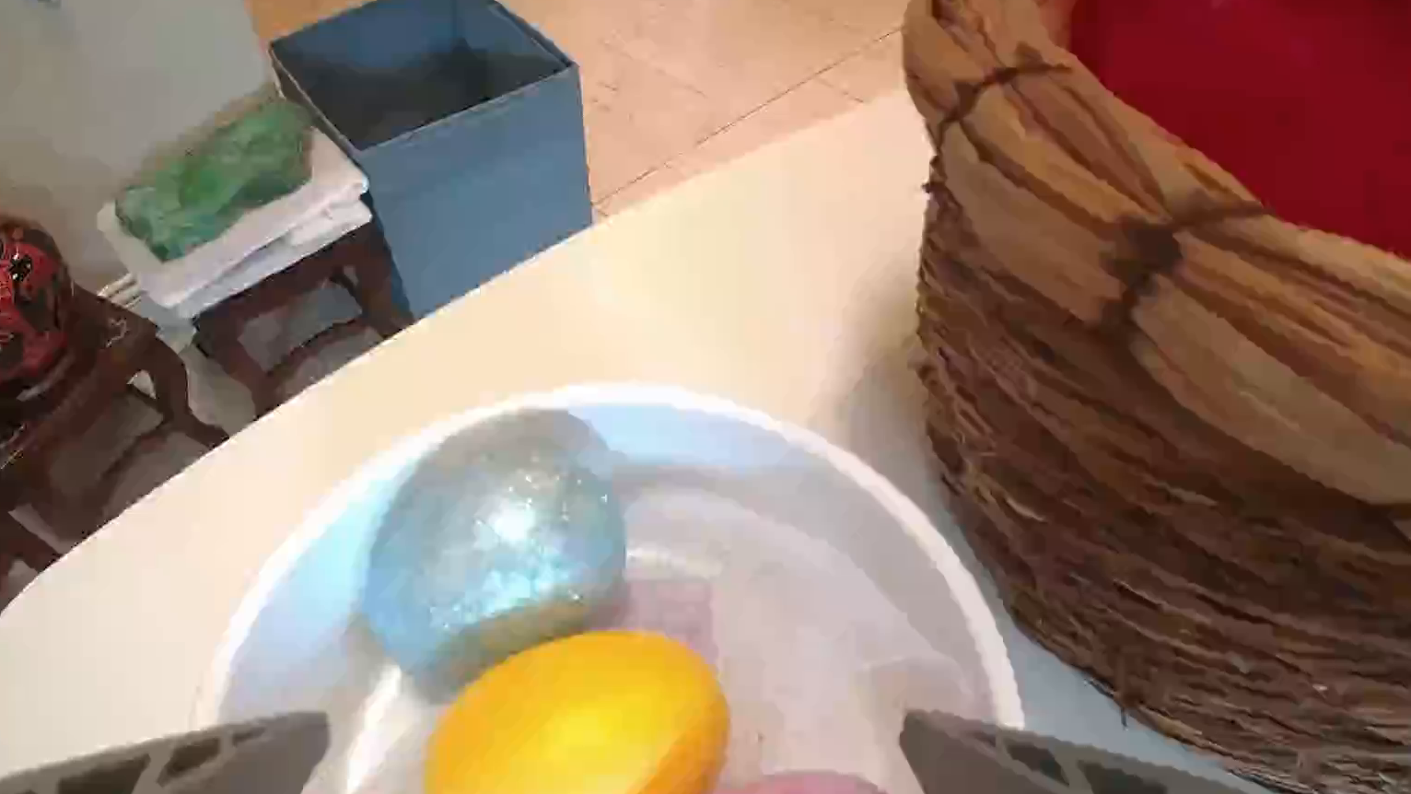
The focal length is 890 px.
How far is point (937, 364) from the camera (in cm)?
18.8
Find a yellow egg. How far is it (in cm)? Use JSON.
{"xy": [583, 742], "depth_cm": 14.0}
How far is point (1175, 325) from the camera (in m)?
0.106
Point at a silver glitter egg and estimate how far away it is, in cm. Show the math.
Position in the image: (502, 546)
Edges: (360, 599), (612, 491)
Apparent size = √((612 - 360)² + (599 - 491)²) = 274 px
Actual size ≈ 5.3 cm
Distance from the camera = focal length × actual size / apparent size = 890 × 5.3 / 274 = 17.2 cm
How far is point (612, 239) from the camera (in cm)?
28.8
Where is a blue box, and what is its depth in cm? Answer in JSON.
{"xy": [436, 89], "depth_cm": 143.4}
